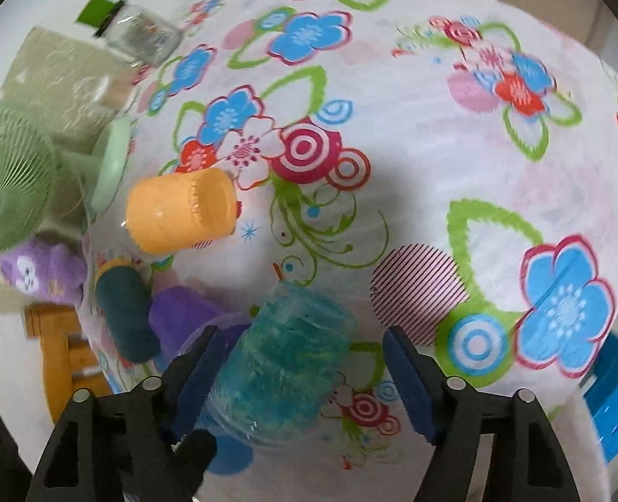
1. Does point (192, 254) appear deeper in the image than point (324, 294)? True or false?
true
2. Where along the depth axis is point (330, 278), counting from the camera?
That's 16.9 cm.
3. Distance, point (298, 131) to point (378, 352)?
The distance is about 16.4 cm.
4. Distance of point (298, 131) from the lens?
Approximately 18.3 cm.
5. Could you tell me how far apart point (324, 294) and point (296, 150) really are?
Straight line: 10.3 cm.
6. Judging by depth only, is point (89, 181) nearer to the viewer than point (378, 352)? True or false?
false
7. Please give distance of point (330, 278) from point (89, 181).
They're about 43.9 cm apart.
